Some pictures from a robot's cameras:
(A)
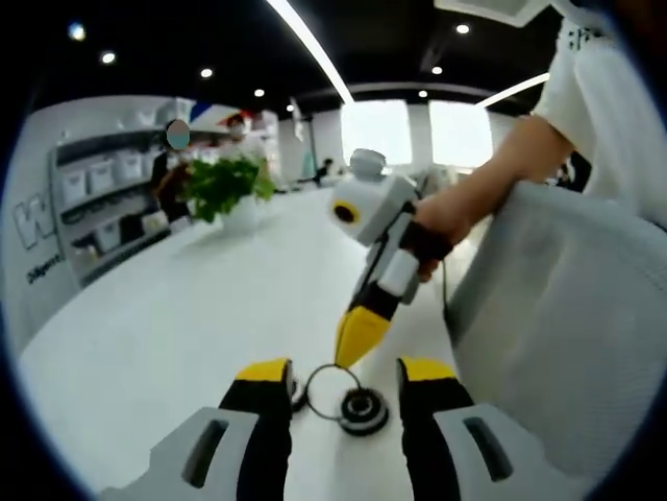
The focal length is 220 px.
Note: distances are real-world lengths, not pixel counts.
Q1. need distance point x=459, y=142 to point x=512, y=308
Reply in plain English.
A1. Looks like 547.3 centimeters.

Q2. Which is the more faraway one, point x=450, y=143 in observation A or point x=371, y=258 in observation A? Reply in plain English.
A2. It's point x=450, y=143 in observation A.

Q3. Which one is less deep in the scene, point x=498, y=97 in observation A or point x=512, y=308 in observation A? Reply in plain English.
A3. Should be point x=512, y=308 in observation A.

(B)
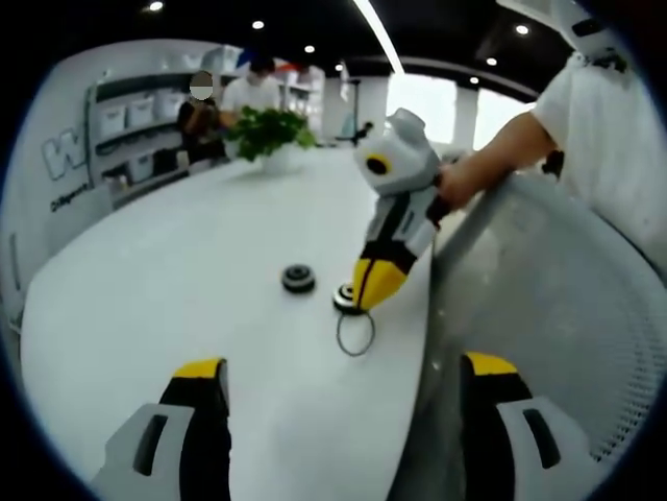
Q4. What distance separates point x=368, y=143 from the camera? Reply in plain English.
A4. The camera is 19.3 centimeters from point x=368, y=143.

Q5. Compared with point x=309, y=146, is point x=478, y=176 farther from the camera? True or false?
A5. false

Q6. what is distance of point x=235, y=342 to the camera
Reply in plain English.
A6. The depth is 20.0 centimeters.

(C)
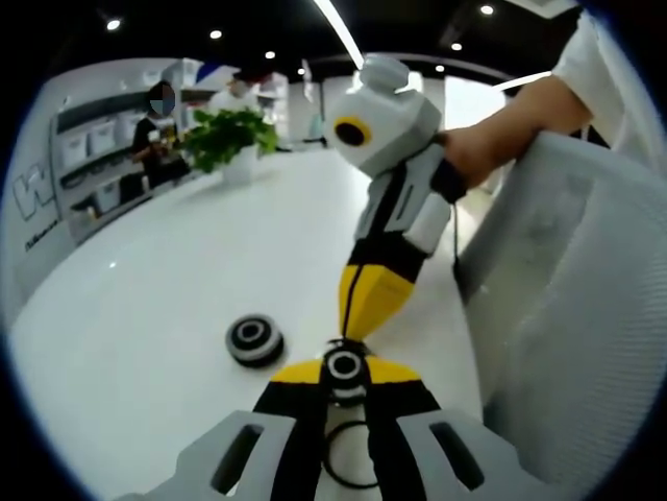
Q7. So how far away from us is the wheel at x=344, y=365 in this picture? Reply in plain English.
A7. The camera is 12.2 centimeters from the wheel at x=344, y=365.

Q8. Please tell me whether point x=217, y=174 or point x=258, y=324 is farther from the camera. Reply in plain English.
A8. Point x=217, y=174 is further away.

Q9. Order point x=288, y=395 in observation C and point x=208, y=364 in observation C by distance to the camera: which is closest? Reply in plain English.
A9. The closer one is point x=288, y=395 in observation C.

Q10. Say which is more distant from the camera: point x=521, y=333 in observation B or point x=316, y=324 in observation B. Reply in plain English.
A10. That would be point x=316, y=324 in observation B.

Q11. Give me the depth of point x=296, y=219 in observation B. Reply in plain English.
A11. About 45.6 centimeters.

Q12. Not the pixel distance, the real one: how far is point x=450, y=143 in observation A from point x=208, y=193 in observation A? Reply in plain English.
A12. It comes to 526.1 centimeters.

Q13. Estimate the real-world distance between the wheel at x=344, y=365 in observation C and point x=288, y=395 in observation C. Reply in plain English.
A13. approx 5.7 centimeters

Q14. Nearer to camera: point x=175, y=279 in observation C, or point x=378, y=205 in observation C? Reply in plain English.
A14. Point x=378, y=205 in observation C is in front.

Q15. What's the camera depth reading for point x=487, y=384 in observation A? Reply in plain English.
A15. Its depth is about 15.6 centimeters.

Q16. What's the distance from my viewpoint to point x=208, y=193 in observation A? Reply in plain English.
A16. About 64.2 centimeters.

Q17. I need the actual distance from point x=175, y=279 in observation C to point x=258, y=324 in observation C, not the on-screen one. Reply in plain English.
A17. Just about 17.6 centimeters.

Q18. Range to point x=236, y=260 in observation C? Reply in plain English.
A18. Looks like 26.5 centimeters.

